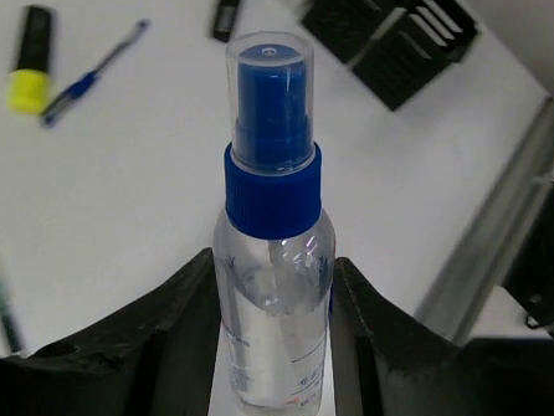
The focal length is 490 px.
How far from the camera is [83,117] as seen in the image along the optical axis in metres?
0.43

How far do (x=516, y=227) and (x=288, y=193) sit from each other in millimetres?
570

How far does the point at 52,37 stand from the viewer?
0.44 m

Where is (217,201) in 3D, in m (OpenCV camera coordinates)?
(-0.054, -0.006, 0.455)

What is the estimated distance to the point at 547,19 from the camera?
70.4 centimetres

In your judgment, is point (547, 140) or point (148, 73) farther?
point (547, 140)

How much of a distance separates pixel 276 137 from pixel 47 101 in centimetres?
38.6

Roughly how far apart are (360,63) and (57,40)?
31.6 centimetres

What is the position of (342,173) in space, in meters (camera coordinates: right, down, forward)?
(0.070, -0.037, 0.521)

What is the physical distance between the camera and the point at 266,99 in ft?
0.31

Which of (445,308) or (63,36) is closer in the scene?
(63,36)

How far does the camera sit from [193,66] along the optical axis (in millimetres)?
495

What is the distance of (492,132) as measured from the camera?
2.094 ft

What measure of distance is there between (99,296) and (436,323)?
0.33 m

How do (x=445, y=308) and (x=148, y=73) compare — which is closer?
(x=148, y=73)

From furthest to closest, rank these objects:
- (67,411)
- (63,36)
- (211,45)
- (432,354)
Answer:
(211,45), (63,36), (432,354), (67,411)

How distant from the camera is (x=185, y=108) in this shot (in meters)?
0.48

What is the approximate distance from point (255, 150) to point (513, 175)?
0.61 meters

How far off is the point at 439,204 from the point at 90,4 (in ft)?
1.39

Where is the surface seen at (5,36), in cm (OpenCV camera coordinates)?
(-23.6, -15.0, 43.1)

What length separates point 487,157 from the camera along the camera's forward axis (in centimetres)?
61.9

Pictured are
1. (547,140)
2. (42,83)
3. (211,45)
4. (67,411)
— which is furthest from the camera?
(547,140)

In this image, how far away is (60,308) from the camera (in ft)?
1.23
